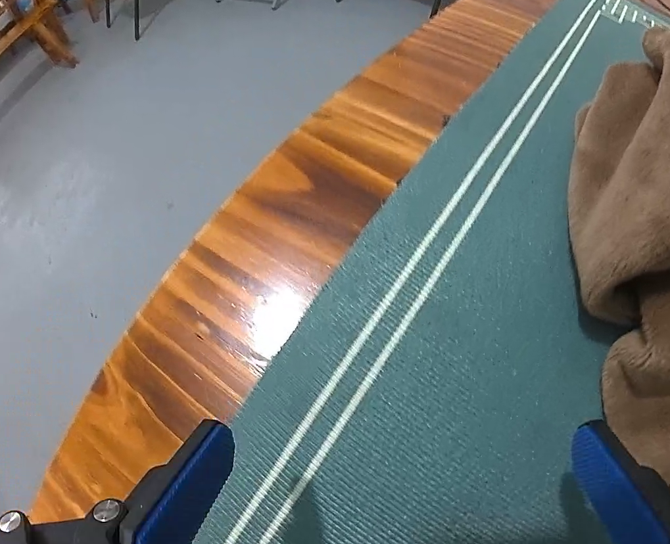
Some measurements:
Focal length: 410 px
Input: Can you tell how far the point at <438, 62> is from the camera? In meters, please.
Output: It's 0.247 meters away.
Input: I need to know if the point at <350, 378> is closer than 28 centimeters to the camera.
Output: Yes.
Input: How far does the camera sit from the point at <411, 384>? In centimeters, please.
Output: Looks like 15.5 centimeters.
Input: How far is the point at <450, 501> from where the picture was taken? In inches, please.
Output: That's 5.2 inches.
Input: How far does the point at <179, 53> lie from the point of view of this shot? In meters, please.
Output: It's about 1.399 meters away.
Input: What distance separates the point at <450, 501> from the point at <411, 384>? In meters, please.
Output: About 0.050 meters, straight-line.
